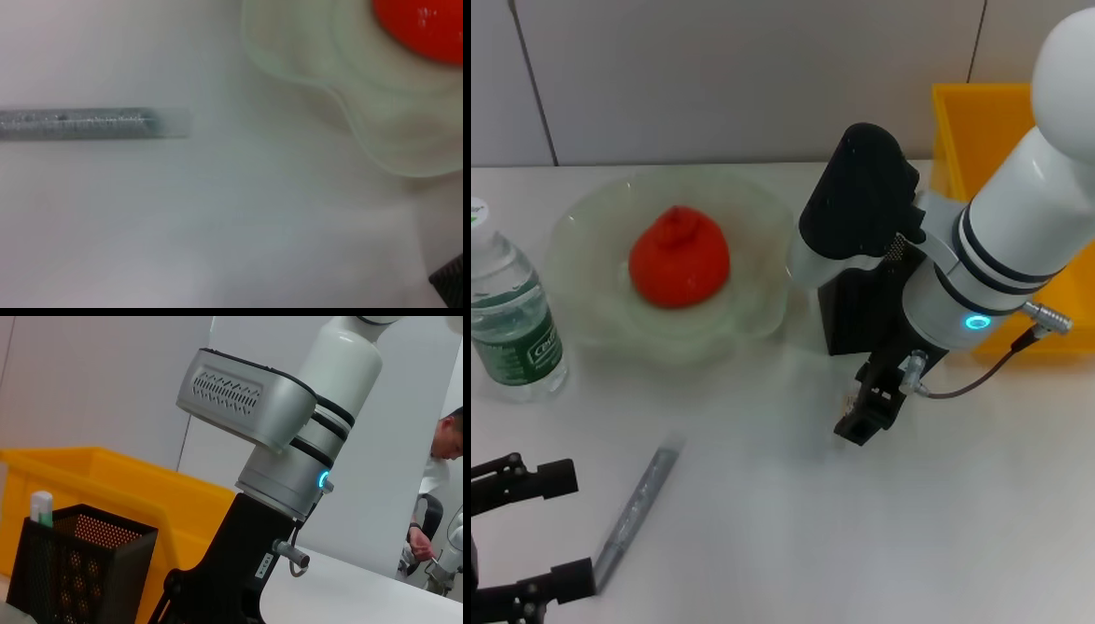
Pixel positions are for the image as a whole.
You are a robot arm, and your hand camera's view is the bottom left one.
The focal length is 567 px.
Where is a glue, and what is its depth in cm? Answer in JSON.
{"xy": [41, 508], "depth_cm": 39.8}
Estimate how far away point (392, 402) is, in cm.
88.4
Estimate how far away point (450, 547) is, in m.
2.00
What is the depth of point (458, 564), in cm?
200.1
